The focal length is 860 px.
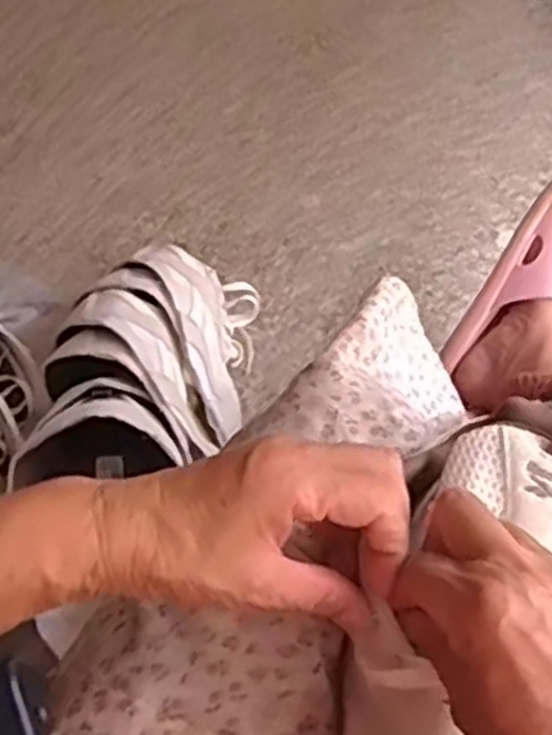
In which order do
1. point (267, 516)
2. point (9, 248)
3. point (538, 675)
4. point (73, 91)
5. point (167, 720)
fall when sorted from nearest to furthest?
point (538, 675) → point (267, 516) → point (167, 720) → point (9, 248) → point (73, 91)

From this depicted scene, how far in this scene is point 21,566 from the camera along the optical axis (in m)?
0.334

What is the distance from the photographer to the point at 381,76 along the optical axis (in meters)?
1.198

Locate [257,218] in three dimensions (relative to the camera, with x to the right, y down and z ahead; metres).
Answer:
(-0.023, -0.189, 1.084)

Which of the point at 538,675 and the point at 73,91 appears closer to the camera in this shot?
the point at 538,675

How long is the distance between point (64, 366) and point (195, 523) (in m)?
0.536

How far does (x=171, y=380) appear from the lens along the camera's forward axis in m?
0.838

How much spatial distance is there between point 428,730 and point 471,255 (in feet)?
2.505

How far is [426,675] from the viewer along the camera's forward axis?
358 mm

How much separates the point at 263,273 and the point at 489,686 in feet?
2.557

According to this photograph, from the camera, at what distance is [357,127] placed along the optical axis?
1159 millimetres

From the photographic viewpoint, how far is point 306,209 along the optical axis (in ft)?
3.567

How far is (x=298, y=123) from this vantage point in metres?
1.168

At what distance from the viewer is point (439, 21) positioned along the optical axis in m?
1.244

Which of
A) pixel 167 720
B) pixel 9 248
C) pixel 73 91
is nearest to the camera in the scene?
pixel 167 720

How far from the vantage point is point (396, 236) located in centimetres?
105.7

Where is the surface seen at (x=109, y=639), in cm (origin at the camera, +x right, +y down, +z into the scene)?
(-7.8, 12.8, 42.2)

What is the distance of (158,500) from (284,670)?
0.116m

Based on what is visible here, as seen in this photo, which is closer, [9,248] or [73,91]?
[9,248]

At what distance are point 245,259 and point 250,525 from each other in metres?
0.733

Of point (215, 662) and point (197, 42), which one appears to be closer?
point (215, 662)

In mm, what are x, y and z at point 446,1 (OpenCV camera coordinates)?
(260, -559, 1275)

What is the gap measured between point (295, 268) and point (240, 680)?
0.694 metres
